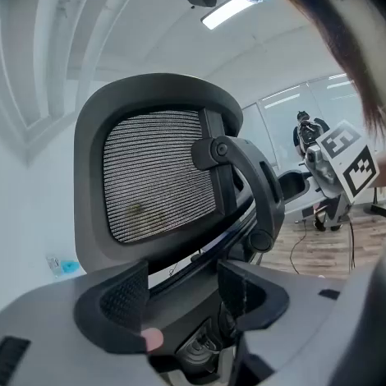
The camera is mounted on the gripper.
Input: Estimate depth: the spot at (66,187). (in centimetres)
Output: 69 cm
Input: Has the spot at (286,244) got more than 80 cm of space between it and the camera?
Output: yes
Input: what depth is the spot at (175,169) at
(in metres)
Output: 0.12 m
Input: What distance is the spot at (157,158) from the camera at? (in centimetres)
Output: 12 cm
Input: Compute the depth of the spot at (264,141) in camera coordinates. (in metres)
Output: 2.20 m
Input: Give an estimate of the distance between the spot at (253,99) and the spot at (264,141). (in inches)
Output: 34 in
